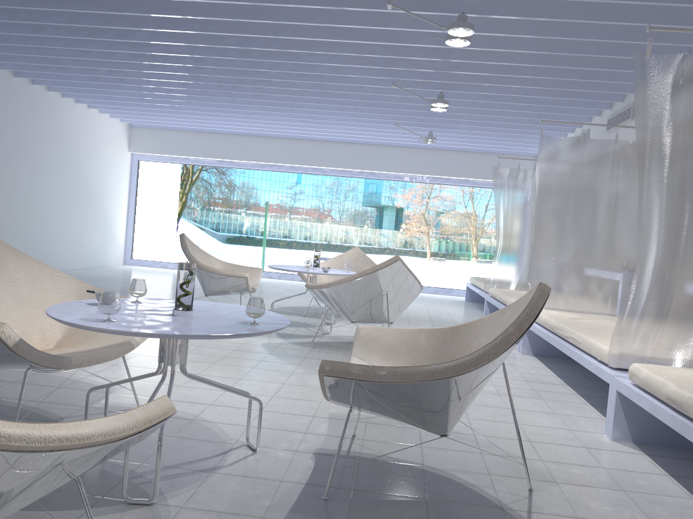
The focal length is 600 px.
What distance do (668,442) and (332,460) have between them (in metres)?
1.66

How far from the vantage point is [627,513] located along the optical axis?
6.74 ft

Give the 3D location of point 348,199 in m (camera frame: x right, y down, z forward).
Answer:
(0.05, -1.20, 12.00)

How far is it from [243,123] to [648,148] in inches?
284

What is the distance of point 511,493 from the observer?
7.01ft

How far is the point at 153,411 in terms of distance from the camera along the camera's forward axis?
1.26 meters

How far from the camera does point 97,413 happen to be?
2602 millimetres

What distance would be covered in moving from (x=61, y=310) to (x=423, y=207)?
33.7 feet

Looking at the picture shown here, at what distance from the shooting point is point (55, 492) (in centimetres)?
184

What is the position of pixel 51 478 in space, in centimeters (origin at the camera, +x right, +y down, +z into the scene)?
(-54, 40, 110)

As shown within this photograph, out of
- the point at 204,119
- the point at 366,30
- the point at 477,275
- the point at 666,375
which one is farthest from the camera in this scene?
the point at 477,275

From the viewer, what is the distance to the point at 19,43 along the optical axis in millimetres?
5886

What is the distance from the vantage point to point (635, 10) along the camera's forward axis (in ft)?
13.2

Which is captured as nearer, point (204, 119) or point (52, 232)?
point (52, 232)

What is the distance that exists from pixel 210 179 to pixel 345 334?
25.8 feet

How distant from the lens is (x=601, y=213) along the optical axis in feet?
16.5

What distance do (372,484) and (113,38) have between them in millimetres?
4876

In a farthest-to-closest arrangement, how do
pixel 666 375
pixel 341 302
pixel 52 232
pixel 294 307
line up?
1. pixel 52 232
2. pixel 294 307
3. pixel 341 302
4. pixel 666 375

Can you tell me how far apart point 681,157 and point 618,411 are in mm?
1244

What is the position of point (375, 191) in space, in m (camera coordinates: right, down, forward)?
(0.59, -1.35, 11.96)

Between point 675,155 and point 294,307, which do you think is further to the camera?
point 294,307

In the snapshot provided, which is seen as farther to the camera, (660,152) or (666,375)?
(660,152)

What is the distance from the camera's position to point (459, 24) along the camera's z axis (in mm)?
3791
